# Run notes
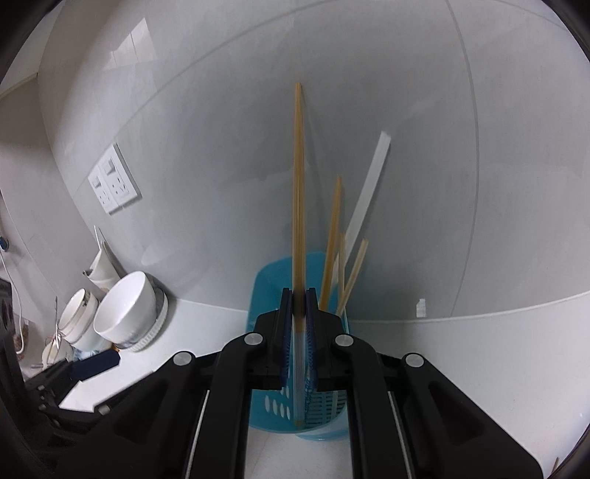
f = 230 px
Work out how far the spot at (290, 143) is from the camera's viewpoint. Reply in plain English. Close to 16.3 cm.
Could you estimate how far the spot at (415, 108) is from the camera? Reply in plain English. I'd say 11.8 cm.
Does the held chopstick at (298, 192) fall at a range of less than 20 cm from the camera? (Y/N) Y
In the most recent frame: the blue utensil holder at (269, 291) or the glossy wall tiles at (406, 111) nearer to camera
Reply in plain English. The glossy wall tiles sits closer.
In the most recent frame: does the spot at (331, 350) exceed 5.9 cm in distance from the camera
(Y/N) Y
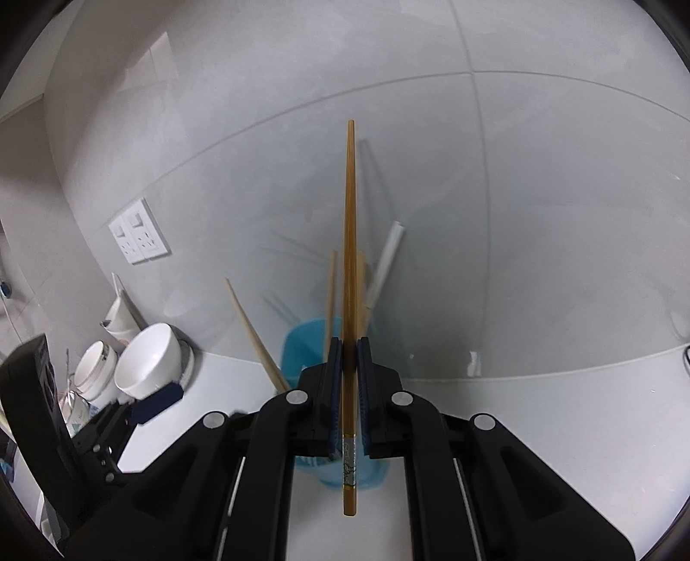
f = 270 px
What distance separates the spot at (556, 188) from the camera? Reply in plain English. Roughly 14.4 cm.
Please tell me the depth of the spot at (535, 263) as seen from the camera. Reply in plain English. It's roughly 18.7 cm from the lens.
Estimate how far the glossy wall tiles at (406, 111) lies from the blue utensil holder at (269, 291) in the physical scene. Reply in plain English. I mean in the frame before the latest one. Looks like 19.8 cm.
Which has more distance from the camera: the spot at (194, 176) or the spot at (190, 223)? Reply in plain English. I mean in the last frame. Looks like the spot at (190, 223).
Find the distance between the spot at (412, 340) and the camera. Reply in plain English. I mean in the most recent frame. It's roughly 28.6 cm from the lens.
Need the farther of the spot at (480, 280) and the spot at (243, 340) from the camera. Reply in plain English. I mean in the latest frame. The spot at (243, 340) is further.
